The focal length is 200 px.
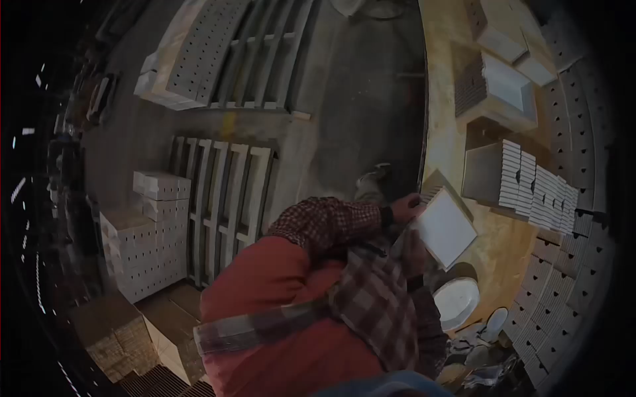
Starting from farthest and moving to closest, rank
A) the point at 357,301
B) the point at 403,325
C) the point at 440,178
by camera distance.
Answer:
the point at 440,178
the point at 403,325
the point at 357,301

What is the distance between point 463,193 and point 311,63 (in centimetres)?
123.7

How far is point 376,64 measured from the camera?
3.486ft

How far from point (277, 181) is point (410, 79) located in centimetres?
107.1

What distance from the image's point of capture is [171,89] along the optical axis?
0.889 metres

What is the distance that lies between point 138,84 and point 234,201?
3.582ft

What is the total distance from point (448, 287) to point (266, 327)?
1.779ft

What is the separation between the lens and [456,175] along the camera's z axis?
456 millimetres

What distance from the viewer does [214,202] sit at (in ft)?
4.177

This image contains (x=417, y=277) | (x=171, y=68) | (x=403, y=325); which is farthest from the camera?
(x=171, y=68)

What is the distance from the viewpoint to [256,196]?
3.878 feet

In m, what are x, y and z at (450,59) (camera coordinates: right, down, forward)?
(0.435, -0.410, 0.417)

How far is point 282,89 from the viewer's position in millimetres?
1077

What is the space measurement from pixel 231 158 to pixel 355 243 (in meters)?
1.154

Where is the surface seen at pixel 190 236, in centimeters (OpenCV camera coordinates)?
(-94.5, 35.3, 138.2)

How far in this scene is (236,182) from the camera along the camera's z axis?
1.219 meters

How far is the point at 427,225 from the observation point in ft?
1.374

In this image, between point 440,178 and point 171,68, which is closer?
point 440,178

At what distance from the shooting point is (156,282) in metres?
1.036

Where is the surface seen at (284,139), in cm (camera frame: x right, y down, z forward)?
(-16.5, -32.7, 124.5)

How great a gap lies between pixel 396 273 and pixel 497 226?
0.407 metres

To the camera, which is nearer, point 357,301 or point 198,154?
point 357,301
